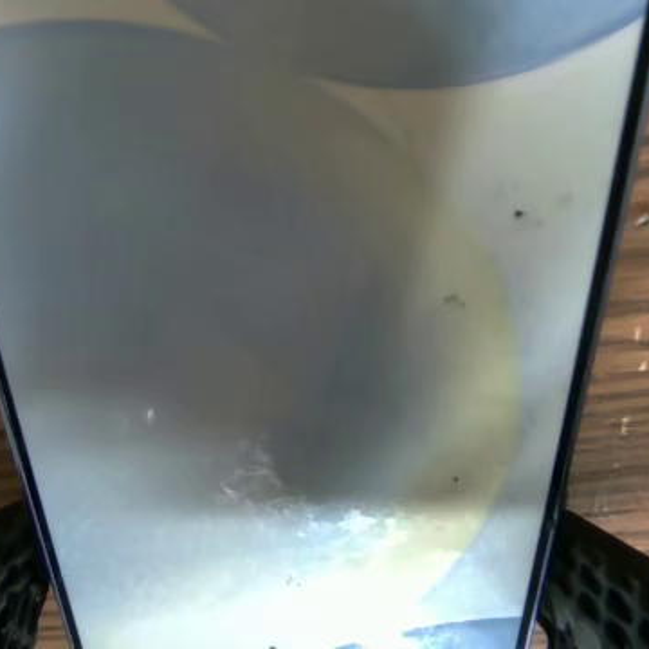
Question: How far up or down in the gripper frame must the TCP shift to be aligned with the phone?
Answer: Jog 0.057 metres up.

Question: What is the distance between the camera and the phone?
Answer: Around 0.065 metres.

